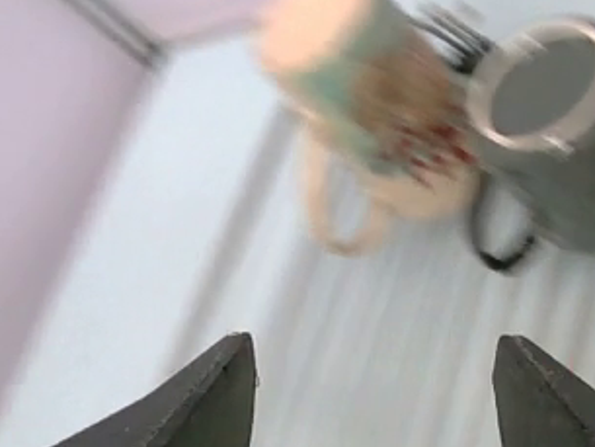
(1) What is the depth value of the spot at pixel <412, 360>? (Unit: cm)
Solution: It's about 48.2 cm away.
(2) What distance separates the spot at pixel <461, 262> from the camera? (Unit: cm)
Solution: Its depth is about 49.7 cm.
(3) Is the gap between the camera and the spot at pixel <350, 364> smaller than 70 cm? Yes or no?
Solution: Yes.
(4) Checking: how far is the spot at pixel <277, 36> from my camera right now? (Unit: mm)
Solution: The spot at pixel <277, 36> sits about 425 mm away.
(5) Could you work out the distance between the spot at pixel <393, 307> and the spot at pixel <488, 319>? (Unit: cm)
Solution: Somewhere around 7.6 cm.
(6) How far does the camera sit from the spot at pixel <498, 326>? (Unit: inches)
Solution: The camera is 17.9 in from the spot at pixel <498, 326>.
